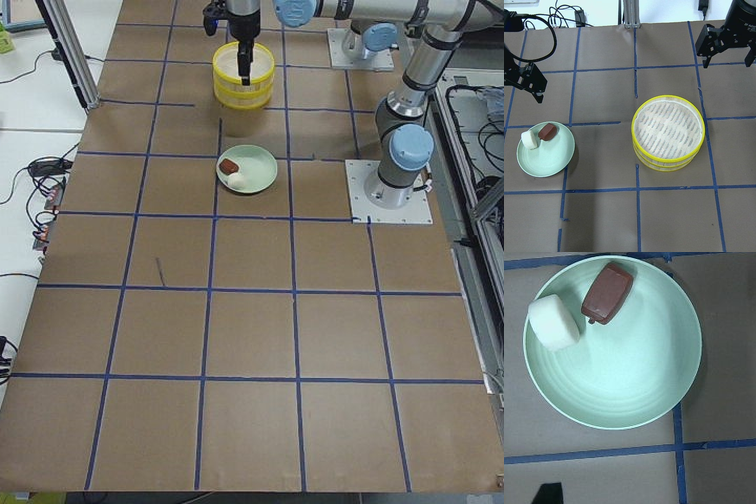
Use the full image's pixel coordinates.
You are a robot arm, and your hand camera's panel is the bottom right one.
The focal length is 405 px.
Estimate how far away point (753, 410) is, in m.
0.495
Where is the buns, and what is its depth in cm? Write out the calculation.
Pixel: (554, 323)
Opposite edges: (539, 299), (566, 347)
Apparent span = √((566 − 539)² + (347 − 299)²) = 55 px
Actual span ≈ 5.8 cm
Distance from the camera = focal length × actual span / apparent span = 405 × 5.8 / 55 = 42.7 cm
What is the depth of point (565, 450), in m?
0.506
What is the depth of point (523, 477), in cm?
51.3
